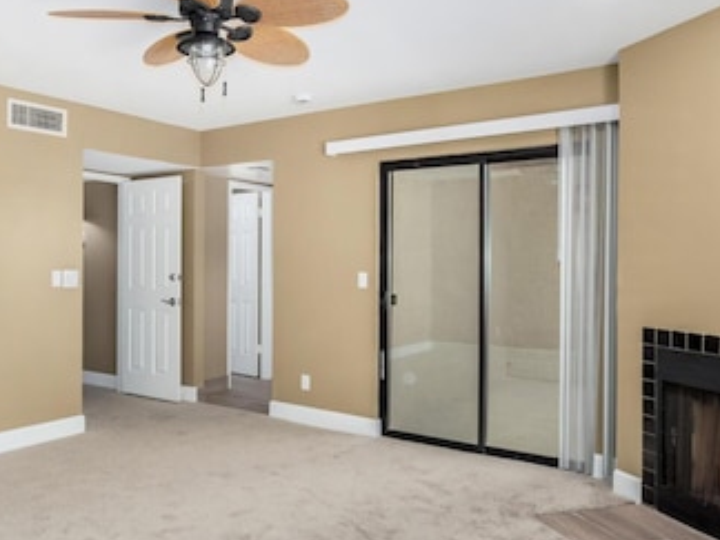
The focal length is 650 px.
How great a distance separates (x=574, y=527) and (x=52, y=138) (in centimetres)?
422

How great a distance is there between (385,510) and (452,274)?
73.0 inches

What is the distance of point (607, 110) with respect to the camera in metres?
4.02

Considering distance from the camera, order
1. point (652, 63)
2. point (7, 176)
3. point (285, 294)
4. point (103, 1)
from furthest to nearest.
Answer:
1. point (285, 294)
2. point (7, 176)
3. point (652, 63)
4. point (103, 1)

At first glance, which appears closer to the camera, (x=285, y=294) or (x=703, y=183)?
(x=703, y=183)

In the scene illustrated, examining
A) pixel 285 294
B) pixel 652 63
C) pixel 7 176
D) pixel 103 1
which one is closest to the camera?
pixel 103 1

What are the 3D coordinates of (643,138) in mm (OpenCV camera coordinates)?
(1531, -720, 3727)

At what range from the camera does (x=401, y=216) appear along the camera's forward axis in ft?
16.3

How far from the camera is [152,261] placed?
19.6ft

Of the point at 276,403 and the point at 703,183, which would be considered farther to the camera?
the point at 276,403

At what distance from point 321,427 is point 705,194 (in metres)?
3.19

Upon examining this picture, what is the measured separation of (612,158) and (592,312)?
3.08 feet

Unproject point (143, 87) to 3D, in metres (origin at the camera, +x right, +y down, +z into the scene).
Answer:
(-1.52, -1.27, 4.39)

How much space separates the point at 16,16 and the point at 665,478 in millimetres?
4097

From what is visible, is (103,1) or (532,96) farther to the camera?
(532,96)

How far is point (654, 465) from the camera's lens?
367cm

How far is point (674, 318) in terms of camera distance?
3.57 metres

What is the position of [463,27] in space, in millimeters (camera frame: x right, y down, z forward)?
(517, -1252, 3418)

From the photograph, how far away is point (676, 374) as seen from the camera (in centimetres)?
352

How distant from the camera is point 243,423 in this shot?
205 inches

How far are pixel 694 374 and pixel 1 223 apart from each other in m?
4.32

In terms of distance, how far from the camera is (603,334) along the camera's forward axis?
13.6ft

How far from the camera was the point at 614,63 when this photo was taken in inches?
160
